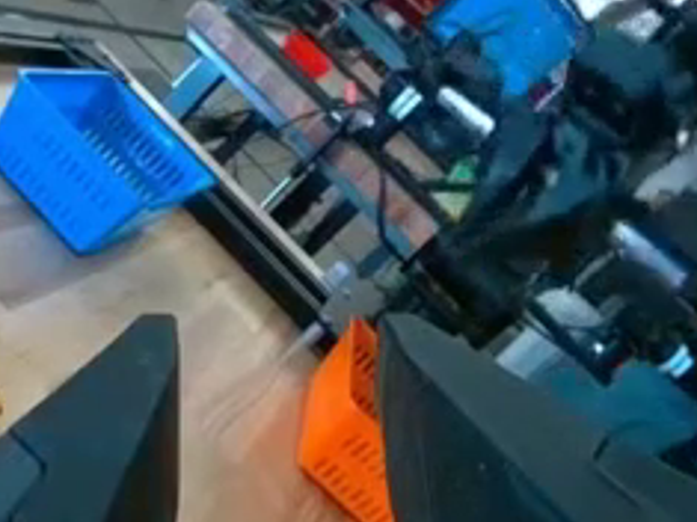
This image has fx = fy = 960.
Operator: For this image, determine the depth of the spot at (48,366).
(A) 17.5 in
(B) 28.3 in
(C) 45.7 in
Robot: (A)
Operator: If you stretched a string from the spot at (642,200) straight to the spot at (16,191), how long would it be?
(A) 8.0 in
(B) 13.8 in
Robot: (B)
Operator: At what distance from the camera does the spot at (99,253) appear?
(A) 46.6 in
(B) 22.8 in
(C) 5.5 in
(D) 11.2 in
Robot: (B)
Operator: is the spot at (16,191) closer than 10 in to the camera
(A) No
(B) Yes
Robot: (A)
